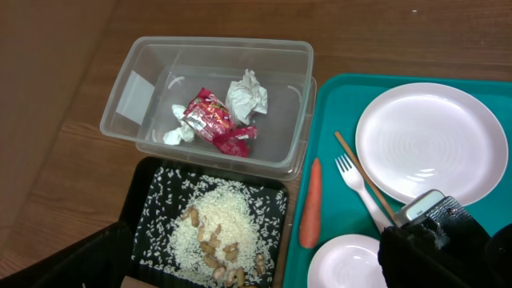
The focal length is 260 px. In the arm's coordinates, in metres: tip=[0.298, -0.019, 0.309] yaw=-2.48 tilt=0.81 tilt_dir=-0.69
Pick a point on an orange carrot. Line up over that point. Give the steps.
Orange carrot: pixel (310, 228)
Going straight down, the gripper lands at: (302, 235)
Gap right in the picture ≈ 0.011 m
Gap up in the picture ≈ 0.009 m
Picture right, in the arm's axes = (cos(yaw), sin(yaw)) = (cos(-2.48), sin(-2.48)) = (-0.789, -0.614)
Picture up, in the arm's axes = (-sin(yaw), cos(yaw)) = (0.614, -0.789)
Move = gap right * picture right + gap up * picture up = 0.011 * (-0.789, -0.614) + 0.009 * (0.614, -0.789) = (-0.003, -0.014) m
New position = tip + move = (0.298, -0.019) + (-0.003, -0.014) = (0.295, -0.033) m
Distance to move = sqrt((-0.003)^2 + (-0.014)^2) = 0.014 m
Lined up already (within 0.02 m)? 0.014 < 0.02, so yes
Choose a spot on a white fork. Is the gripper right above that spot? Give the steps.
White fork: pixel (349, 172)
Going straight down, the gripper lands at: (302, 235)
Gap right in the picture ≈ 0.073 m
Gap up in the picture ≈ 0.089 m
Picture right, in the arm's axes = (cos(yaw), sin(yaw)) = (cos(-2.48), sin(-2.48)) = (-0.789, -0.614)
Picture up, in the arm's axes = (-sin(yaw), cos(yaw)) = (0.614, -0.789)
Move = gap right * picture right + gap up * picture up = 0.073 * (-0.789, -0.614) + 0.089 * (0.614, -0.789) = (-0.003, -0.115) m
New position = tip + move = (0.298, -0.019) + (-0.003, -0.115) = (0.295, -0.134) m
Distance to move = sqrt((-0.003)^2 + (-0.115)^2) = 0.115 m
Lined up (within 0.02 m)? 0.115 >= 0.02, so no
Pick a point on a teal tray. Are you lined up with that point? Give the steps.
Teal tray: pixel (349, 91)
Going straight down, the gripper lands at: (302, 235)
Gap right in the picture ≈ 0.088 m
Gap up in the picture ≈ 0.225 m
Picture right, in the arm's axes = (cos(yaw), sin(yaw)) = (cos(-2.48), sin(-2.48)) = (-0.789, -0.614)
Picture up, in the arm's axes = (-sin(yaw), cos(yaw)) = (0.614, -0.789)
Move = gap right * picture right + gap up * picture up = 0.088 * (-0.789, -0.614) + 0.225 * (0.614, -0.789) = (0.069, -0.232) m
New position = tip + move = (0.298, -0.019) + (0.069, -0.232) = (0.367, -0.251) m
Distance to move = sqrt(0.069^2 + (-0.232)^2) = 0.242 m
Lined up (within 0.02 m)? 0.242 >= 0.02, so no
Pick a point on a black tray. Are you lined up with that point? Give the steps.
Black tray: pixel (154, 276)
Going straight down, the gripper lands at: (302, 235)
Gap right in the picture ≈ -0.242 m
Gap up in the picture ≈ -0.065 m
Picture right, in the arm's axes = (cos(yaw), sin(yaw)) = (cos(-2.48), sin(-2.48)) = (-0.789, -0.614)
Picture up, in the arm's axes = (-sin(yaw), cos(yaw)) = (0.614, -0.789)
Move = gap right * picture right + gap up * picture up = -0.242 * (-0.789, -0.614) + (-0.065) * (0.614, -0.789) = (0.151, 0.200) m
New position = tip + move = (0.298, -0.019) + (0.151, 0.200) = (0.449, 0.181) m
Distance to move = sqrt(0.151^2 + 0.200^2) = 0.251 m
Lined up (within 0.02 m)? 0.251 >= 0.02, so no
